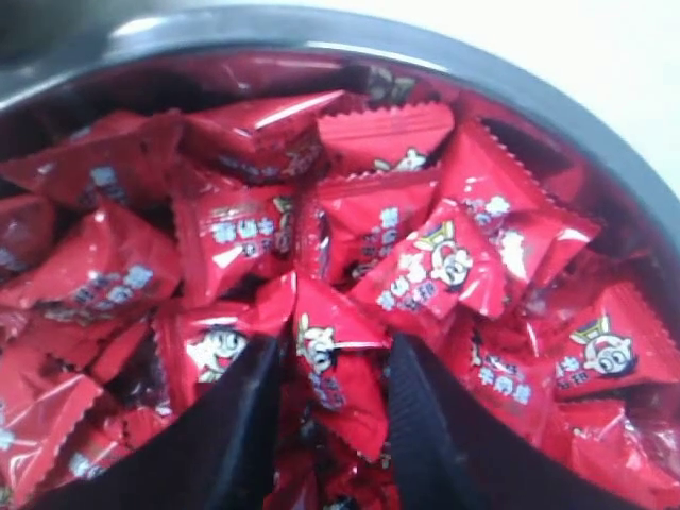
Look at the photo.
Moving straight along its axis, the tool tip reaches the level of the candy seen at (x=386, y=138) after 0.9 cm.
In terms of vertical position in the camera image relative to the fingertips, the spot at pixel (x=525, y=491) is further down.
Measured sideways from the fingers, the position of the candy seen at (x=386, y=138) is 1.1 cm right.
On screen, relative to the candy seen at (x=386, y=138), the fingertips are lower.
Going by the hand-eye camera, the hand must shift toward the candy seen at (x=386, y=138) up.
